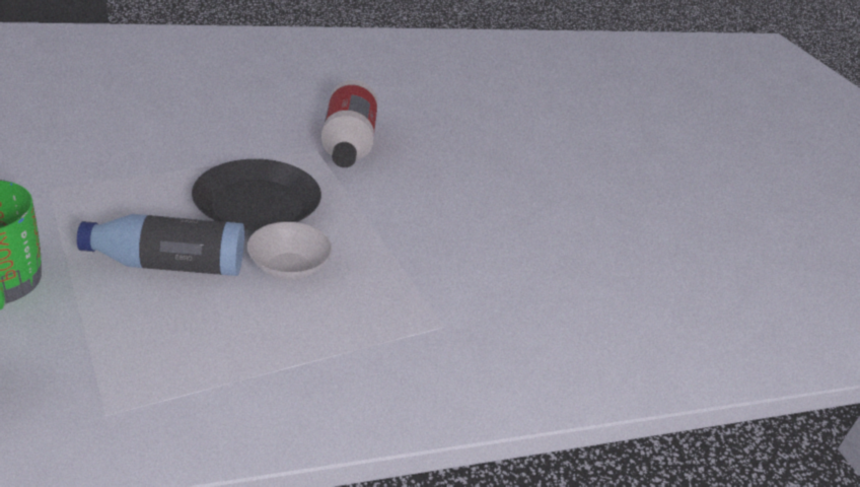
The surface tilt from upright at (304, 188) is 52 degrees.
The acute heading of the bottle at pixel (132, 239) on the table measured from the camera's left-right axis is 1 degree.
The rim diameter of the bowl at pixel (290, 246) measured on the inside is 3.3 inches.
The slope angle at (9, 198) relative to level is 89 degrees.
